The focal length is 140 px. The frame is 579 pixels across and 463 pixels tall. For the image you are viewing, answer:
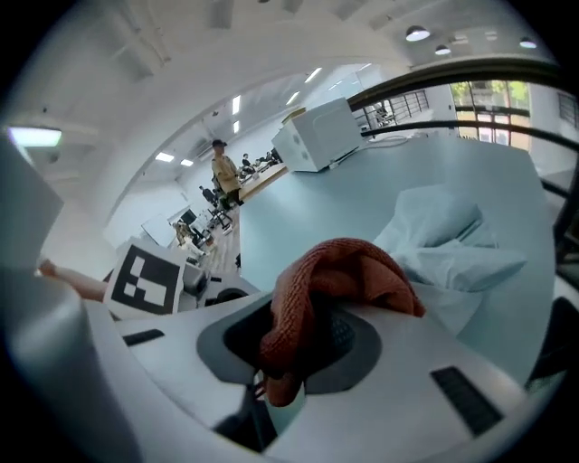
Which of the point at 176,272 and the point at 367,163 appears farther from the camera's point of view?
the point at 367,163

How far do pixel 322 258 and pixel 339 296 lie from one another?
1.20 inches

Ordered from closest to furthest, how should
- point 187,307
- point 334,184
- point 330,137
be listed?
point 187,307, point 334,184, point 330,137

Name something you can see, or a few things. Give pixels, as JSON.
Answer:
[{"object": "person", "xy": [221, 168]}, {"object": "rust-red cloth", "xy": [329, 280]}, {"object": "pale canopy", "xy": [443, 244]}]

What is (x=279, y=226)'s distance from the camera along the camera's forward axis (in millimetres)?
396

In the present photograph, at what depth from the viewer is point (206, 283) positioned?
0.138m

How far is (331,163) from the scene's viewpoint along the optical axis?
545mm

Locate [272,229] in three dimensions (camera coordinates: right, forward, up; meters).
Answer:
(-0.058, 0.404, -0.009)

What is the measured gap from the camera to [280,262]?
27.4 cm

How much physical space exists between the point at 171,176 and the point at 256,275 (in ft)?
22.116

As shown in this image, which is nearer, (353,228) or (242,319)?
(242,319)

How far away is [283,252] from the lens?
29.5 centimetres

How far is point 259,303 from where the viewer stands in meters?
0.083

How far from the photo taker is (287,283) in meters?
0.082

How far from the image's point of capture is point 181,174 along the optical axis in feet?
14.893

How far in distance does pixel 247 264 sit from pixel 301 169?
55.3 centimetres

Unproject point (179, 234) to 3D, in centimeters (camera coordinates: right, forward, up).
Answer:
(-334.1, 336.9, -25.1)

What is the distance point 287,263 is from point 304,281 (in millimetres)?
189
